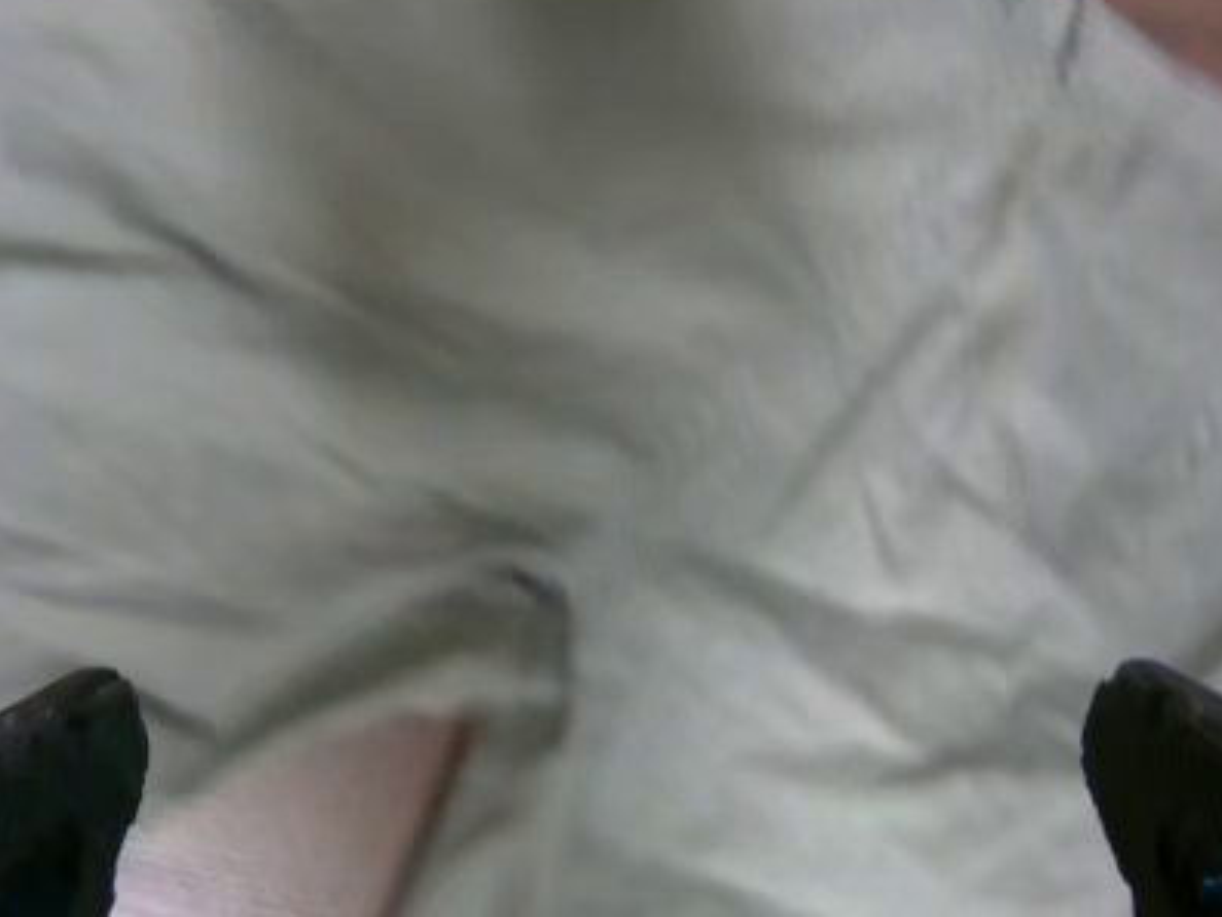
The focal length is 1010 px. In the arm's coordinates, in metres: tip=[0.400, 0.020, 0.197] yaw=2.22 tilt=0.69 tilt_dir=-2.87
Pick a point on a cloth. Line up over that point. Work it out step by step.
Cloth: at (470, 263)
Going straight down, the gripper lands at: (409, 598)
Gap right in the image ≈ 0.013 m
Gap up in the image ≈ 0.100 m
Image right, in the arm's axes = (cos(yaw), sin(yaw)) = (cos(2.22), sin(2.22)) = (-0.605, 0.797)
Image up, in the arm's axes = (-sin(yaw), cos(yaw)) = (-0.797, -0.605)
Move = gap right * image right + gap up * image up = 0.013 * (-0.605, 0.797) + 0.100 * (-0.797, -0.605) = (-0.088, -0.050) m
Target = tip + move = (0.400, 0.020) + (-0.088, -0.050) = (0.312, -0.030) m
Distance to move = sqrt((-0.088)^2 + (-0.050)^2) = 0.101 m
Lined up before moving (within 0.02 m)? 0.101 >= 0.02, so no
